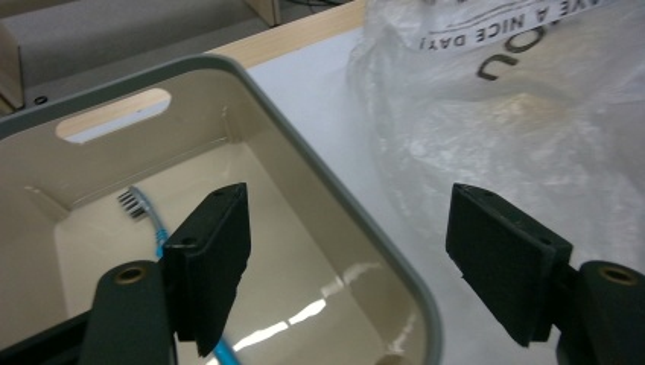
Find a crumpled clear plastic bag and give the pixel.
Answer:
(533, 114)

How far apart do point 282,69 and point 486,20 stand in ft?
0.792

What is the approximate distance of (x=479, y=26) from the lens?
378mm

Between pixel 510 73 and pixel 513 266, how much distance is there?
0.712ft

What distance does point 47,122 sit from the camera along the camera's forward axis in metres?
0.230

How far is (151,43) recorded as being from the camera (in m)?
1.648

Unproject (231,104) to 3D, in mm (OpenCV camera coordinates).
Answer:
(-77, -68, 283)

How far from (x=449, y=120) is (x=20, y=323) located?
29.4cm

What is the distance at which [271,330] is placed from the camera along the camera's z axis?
21.9 centimetres

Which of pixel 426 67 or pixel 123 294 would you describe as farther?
pixel 426 67

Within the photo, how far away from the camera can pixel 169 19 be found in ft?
5.852

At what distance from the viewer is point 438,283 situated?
0.239 m

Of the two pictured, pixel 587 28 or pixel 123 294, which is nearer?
pixel 123 294

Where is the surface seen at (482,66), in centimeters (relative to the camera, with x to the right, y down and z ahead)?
(12.9, -9.4, 26.2)

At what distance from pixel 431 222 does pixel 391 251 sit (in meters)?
0.121

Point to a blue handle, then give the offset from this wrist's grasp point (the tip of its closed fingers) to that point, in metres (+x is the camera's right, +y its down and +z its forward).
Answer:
[155,222], offset (-0.141, 0.024, 0.147)

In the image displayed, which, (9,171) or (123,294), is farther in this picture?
(9,171)

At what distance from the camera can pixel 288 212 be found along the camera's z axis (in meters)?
0.271

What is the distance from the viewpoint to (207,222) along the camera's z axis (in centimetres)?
8.0
